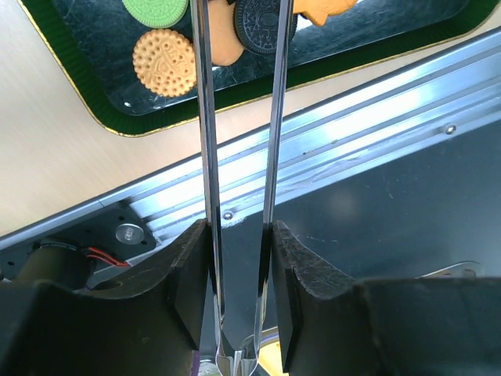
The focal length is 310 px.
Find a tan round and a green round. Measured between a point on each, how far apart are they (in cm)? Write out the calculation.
Tan round: pixel (164, 55), depth ≈ 21.7 cm
Green round: pixel (153, 13), depth ≈ 20.4 cm
Gap across the image ≈ 2.3 cm
Depth gap = 21.7 - 20.4 = 1.3 cm
Distance = √(gap across the image² + depth gap²) = √(2.3² + 1.3²) = 2.6 cm
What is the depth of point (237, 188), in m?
0.316
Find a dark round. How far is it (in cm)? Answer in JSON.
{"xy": [256, 16], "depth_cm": 20.2}
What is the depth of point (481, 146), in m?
0.319
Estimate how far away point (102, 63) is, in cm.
22.7
